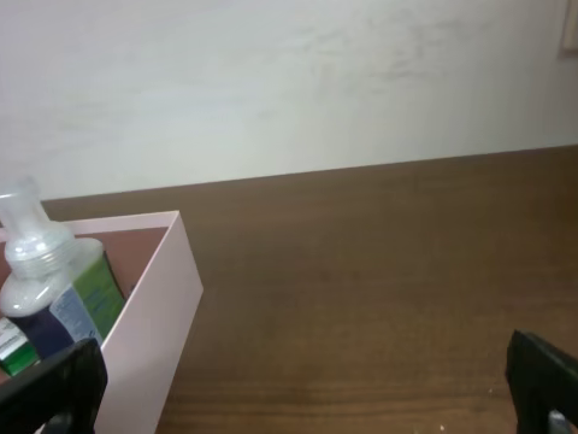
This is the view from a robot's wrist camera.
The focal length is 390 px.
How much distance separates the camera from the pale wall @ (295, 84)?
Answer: Roughly 563 mm.
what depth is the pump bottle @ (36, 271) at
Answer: 254 mm or so.
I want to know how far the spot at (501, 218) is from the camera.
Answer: Depth: 440 mm.
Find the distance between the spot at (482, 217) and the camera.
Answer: The depth is 448 mm.
